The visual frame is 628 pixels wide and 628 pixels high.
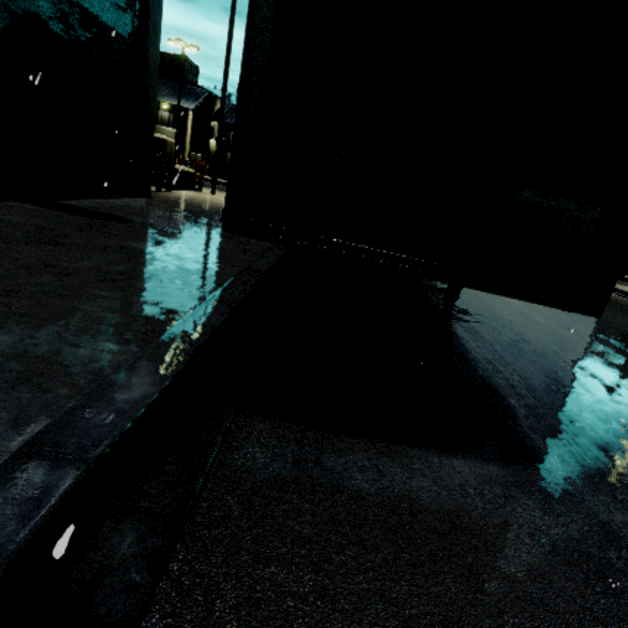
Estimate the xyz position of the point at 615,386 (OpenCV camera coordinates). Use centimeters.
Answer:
(412, 100, 599)

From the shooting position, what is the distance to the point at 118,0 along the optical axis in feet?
38.2

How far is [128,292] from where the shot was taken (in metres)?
4.73

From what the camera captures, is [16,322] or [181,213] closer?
[16,322]

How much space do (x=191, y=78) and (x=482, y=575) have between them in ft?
202

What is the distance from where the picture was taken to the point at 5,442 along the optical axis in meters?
2.12

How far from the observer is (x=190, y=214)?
12383 mm

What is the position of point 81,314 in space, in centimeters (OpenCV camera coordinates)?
(-180, 4, 389)

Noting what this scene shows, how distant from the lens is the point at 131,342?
3.52 metres

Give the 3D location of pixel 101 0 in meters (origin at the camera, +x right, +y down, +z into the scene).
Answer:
(-4.25, -6.27, 10.99)

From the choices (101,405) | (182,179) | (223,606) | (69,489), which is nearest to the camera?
(223,606)

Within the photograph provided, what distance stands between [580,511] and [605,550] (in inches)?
15.0

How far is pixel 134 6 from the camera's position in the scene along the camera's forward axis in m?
12.4

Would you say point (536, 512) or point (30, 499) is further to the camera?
point (536, 512)

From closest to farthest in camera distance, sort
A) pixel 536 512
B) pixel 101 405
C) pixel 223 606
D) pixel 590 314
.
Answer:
pixel 223 606 → pixel 101 405 → pixel 536 512 → pixel 590 314

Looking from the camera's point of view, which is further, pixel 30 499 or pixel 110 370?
pixel 110 370

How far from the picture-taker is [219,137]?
2156 centimetres

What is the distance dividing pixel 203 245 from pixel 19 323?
498 cm

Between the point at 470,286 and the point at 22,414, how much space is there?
104 inches

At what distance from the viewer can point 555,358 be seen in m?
6.82

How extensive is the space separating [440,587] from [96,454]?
168 centimetres

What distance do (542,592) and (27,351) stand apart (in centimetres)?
324

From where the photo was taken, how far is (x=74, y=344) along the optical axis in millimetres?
3301
